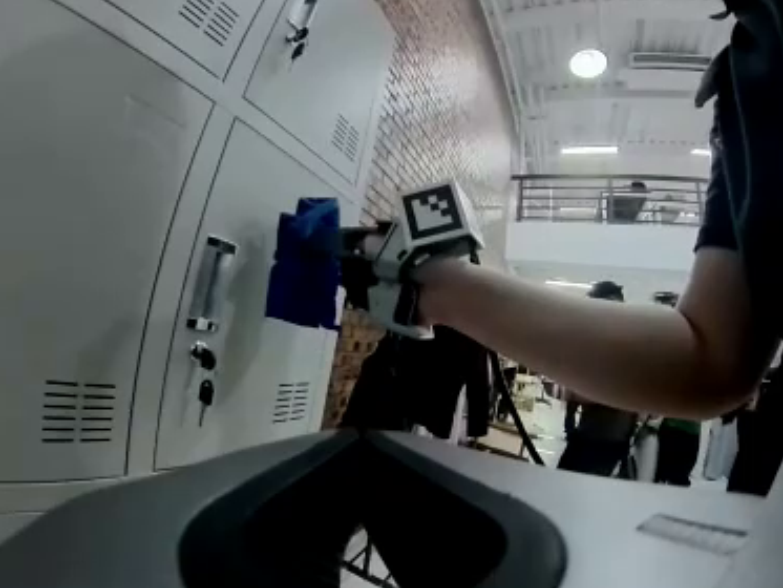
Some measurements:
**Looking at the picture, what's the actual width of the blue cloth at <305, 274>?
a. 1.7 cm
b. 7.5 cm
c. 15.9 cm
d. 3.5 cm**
b. 7.5 cm

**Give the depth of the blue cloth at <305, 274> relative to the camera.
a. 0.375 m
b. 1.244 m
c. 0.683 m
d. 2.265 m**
a. 0.375 m

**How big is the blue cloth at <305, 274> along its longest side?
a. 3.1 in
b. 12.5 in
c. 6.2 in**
c. 6.2 in

